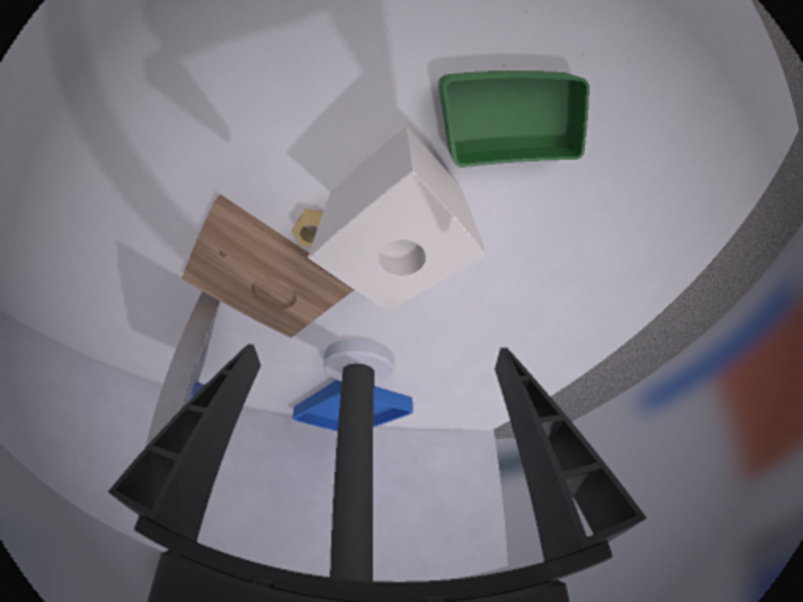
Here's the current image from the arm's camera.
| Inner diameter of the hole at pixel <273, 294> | 4.6 cm |
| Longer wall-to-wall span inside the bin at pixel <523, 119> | 8.4 cm |
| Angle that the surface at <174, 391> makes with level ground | 90 deg |
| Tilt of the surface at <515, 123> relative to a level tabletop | 0 deg |
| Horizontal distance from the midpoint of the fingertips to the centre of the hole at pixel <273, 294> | 14.1 cm |
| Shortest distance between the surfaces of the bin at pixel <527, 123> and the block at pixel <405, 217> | 1.0 cm |
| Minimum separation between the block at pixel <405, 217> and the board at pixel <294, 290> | 5.6 cm |
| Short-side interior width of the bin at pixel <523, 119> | 5.1 cm |
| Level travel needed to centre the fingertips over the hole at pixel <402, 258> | 1.4 cm |
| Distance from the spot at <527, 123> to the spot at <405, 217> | 11.1 cm |
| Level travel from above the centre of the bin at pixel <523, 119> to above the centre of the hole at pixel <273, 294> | 24.8 cm |
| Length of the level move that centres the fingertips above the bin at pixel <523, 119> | 10.7 cm |
